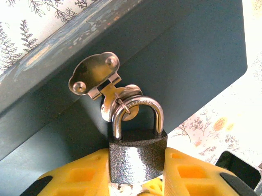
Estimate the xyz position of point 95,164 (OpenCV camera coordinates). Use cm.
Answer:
(-1.7, 3.0, 7.2)

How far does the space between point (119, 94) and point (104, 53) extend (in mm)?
23

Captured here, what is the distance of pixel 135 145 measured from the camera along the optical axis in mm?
83

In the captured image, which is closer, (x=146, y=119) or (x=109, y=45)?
(x=109, y=45)

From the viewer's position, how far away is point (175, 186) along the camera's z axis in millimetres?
58

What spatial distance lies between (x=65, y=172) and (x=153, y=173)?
1.84 inches

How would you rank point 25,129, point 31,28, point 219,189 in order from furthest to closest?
1. point 31,28
2. point 25,129
3. point 219,189

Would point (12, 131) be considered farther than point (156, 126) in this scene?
No

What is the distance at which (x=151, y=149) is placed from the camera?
85 millimetres

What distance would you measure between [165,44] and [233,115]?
337mm

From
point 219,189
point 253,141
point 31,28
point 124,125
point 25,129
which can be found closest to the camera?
point 219,189

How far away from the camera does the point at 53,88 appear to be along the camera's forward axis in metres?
0.074

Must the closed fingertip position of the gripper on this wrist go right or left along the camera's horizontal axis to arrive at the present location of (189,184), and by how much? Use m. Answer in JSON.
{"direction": "right", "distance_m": 0.019}

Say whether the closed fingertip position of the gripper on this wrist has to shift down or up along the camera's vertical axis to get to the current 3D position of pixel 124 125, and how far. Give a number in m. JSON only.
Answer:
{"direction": "up", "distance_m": 0.018}

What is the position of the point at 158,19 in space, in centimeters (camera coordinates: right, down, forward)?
(1.2, -3.7, 7.5)

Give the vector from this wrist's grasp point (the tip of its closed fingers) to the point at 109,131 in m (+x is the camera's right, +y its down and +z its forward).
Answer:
(-0.016, -0.014, 0.002)

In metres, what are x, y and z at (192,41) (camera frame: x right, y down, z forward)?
(0.033, -0.031, 0.087)

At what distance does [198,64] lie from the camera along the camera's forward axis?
0.097m

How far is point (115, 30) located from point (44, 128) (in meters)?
0.059

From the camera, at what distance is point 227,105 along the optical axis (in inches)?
12.64

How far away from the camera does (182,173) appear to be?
0.071m

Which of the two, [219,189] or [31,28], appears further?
[31,28]

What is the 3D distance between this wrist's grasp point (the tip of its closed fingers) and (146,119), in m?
0.023

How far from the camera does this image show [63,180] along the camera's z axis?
62 mm

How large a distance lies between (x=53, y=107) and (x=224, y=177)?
3.15 inches

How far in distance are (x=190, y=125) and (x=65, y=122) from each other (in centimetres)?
27.3

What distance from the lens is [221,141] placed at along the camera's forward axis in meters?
0.377
